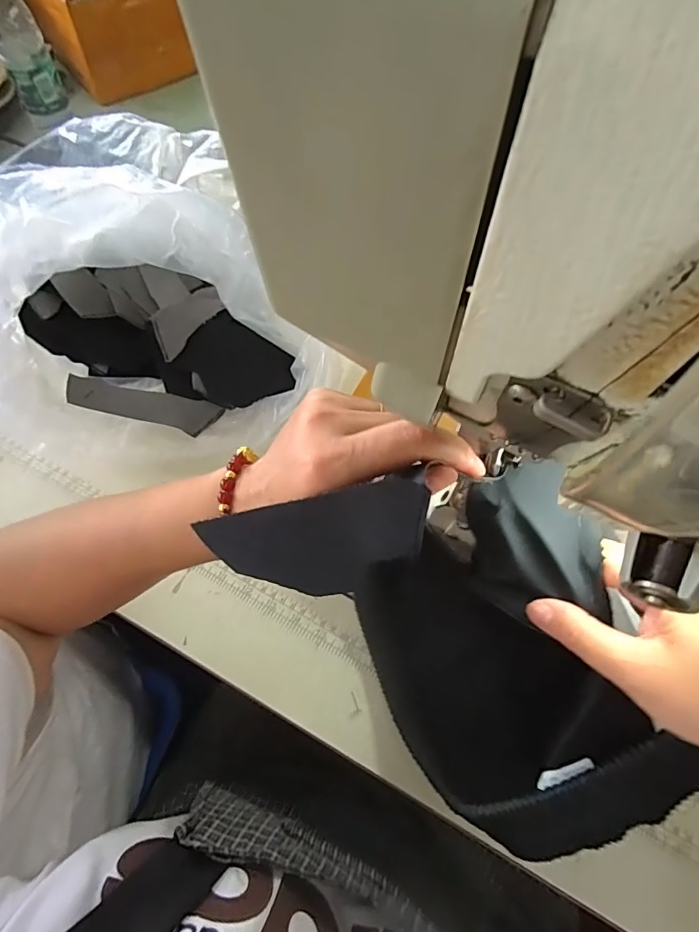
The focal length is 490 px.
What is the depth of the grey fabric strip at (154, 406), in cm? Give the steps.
Edges: (66, 384), (215, 423)
Physical size: about 14.2 cm
Apparent size = sqrt((215 - 66)^2 + (423 - 384)^2) = 154 px
Depth = focal length * physical size / apparent size = 490 * 14.2 / 154 = 45.2 cm
